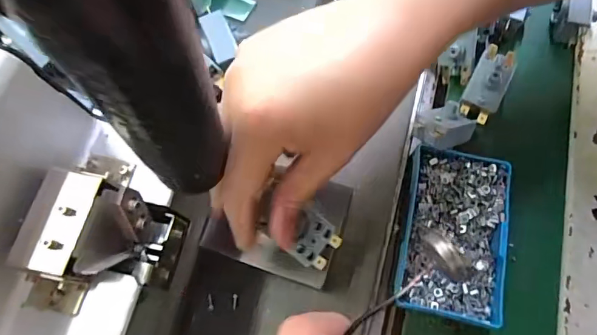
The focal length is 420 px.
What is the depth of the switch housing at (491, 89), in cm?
33.0
